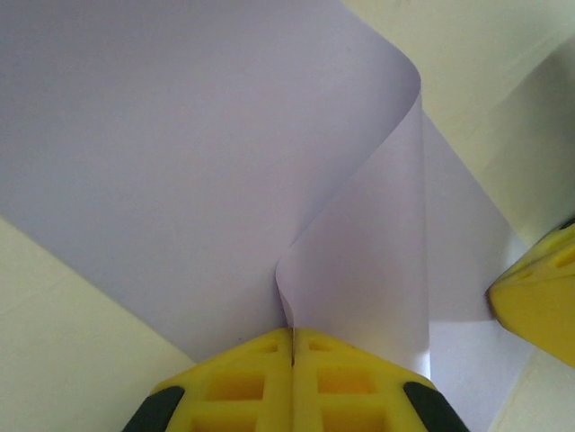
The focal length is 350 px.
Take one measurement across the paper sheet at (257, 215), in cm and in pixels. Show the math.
Physical size ~ 14.5 cm
Opposite edges: (5, 215), (499, 215)
Apparent size = 499 - 5 = 494 px
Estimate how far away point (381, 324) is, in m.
0.107
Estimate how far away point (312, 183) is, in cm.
10.0
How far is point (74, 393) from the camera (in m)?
0.079
